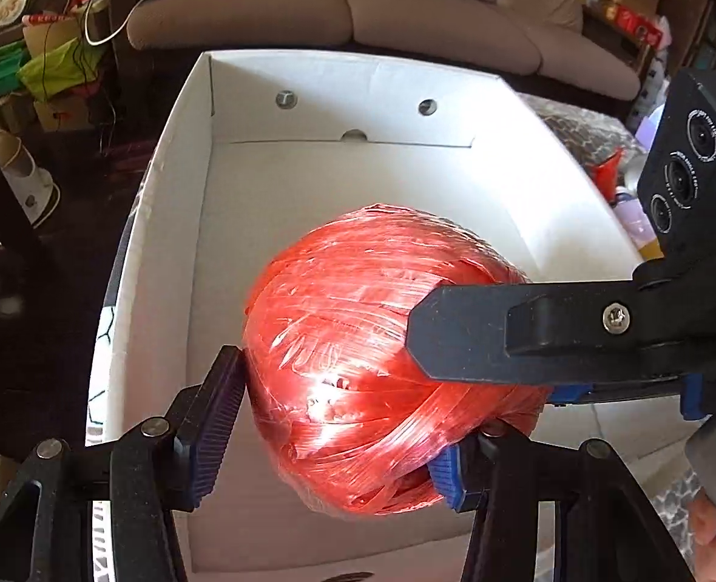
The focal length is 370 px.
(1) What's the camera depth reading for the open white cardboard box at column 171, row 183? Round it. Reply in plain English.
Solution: The photo places the open white cardboard box at column 171, row 183 at a depth of 20 cm.
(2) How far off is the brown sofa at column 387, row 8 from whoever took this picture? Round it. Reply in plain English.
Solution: The depth at the brown sofa at column 387, row 8 is 83 cm.
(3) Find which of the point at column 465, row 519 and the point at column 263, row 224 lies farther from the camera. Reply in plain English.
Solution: Of the pair the point at column 465, row 519 and the point at column 263, row 224, the one farther out is the point at column 263, row 224.
